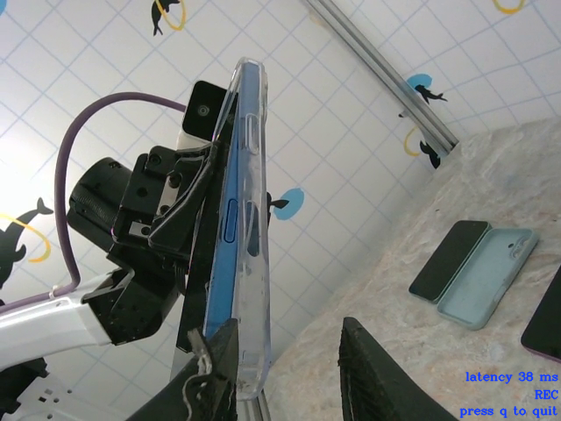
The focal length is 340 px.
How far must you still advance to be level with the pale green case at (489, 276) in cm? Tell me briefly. 28.8 cm or so.
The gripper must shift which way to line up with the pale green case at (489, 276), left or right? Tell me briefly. Right, as far as I can tell.
